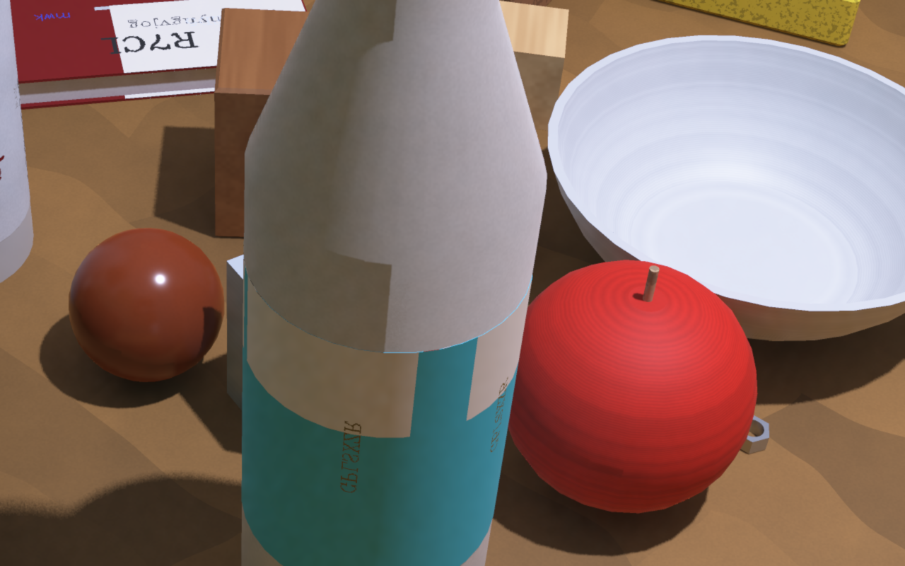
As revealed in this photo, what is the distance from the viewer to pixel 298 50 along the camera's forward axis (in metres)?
0.305

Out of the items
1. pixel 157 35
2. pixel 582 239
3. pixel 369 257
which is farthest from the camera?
pixel 157 35

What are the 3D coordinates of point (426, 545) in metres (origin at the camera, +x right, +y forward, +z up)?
(-0.006, 0.362, -0.058)

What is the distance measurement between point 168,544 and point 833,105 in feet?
0.880

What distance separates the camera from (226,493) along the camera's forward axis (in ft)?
1.438

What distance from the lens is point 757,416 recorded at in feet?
1.568

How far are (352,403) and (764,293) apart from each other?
21.9cm

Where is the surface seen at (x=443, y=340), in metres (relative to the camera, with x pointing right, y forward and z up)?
(-0.002, 0.320, -0.011)

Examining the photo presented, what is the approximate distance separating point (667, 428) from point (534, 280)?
117 millimetres

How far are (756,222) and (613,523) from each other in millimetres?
140

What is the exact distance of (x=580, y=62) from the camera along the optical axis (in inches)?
23.92

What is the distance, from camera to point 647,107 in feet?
1.796

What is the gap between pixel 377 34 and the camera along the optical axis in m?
0.288

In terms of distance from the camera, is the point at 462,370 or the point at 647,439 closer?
the point at 462,370

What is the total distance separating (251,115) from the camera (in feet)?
1.590

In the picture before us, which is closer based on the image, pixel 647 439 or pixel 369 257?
pixel 369 257

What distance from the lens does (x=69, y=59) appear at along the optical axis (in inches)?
22.05
